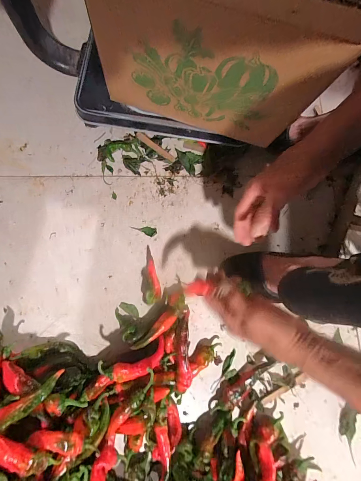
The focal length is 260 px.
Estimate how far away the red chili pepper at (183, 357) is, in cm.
43.2
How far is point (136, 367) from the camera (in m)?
0.398
